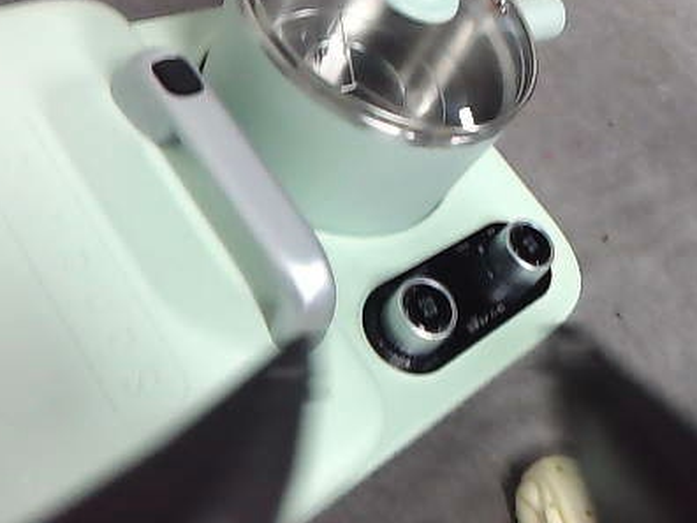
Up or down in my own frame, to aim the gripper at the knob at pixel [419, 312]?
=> The gripper should go down.
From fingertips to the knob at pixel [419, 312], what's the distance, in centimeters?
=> Around 26 cm to the knob at pixel [419, 312].
